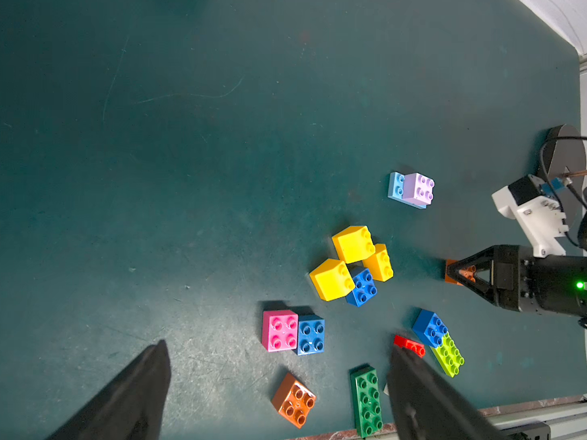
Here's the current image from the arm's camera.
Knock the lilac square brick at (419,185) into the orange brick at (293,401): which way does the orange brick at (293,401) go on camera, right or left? left
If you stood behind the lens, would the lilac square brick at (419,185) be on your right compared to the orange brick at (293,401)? yes
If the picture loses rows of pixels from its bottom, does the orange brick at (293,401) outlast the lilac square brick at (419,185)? no
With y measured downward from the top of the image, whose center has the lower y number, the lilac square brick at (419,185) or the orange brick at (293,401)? the lilac square brick
